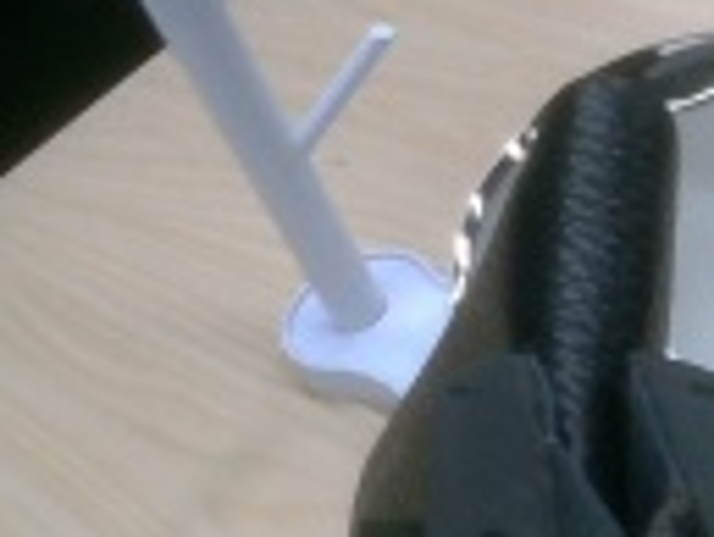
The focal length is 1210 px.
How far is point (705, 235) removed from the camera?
0.287 meters

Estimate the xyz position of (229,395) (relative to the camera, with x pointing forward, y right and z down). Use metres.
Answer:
(0.436, -0.045, 0.046)

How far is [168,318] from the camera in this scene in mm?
486

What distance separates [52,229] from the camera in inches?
22.52

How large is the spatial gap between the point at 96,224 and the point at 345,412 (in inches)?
7.98

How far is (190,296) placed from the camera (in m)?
0.491

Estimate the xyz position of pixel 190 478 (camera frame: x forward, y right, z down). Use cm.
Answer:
(41.2, -5.6, 7.2)

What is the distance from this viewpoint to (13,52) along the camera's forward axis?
1.142 m

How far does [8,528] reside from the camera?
0.430 metres

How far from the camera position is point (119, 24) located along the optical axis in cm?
121.5

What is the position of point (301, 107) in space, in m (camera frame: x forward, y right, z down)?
(0.568, -0.024, -0.073)

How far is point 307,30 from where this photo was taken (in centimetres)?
61.9

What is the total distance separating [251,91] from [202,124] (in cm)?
23.3

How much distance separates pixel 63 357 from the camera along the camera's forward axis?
1.622 ft
